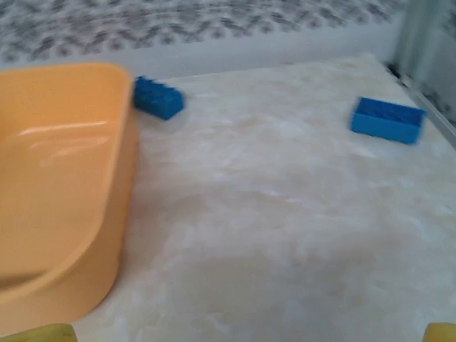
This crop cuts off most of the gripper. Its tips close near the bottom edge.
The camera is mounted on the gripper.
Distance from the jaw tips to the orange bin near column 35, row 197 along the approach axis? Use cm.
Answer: approx. 20.6 centimeters
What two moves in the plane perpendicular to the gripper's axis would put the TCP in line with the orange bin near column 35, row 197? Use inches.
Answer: 7.2 inches left, then 1.9 inches down
